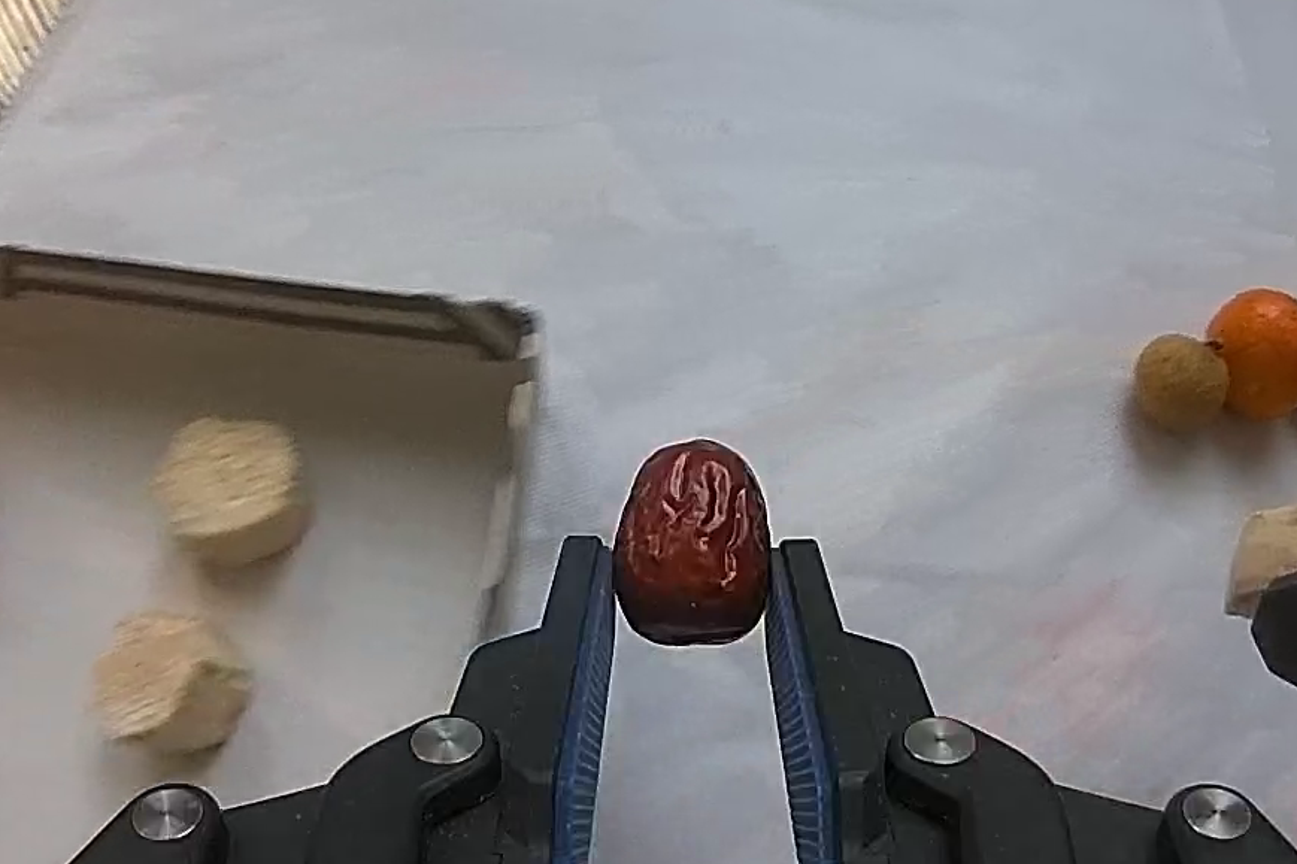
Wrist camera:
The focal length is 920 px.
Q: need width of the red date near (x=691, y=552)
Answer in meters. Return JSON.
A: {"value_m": 0.020}
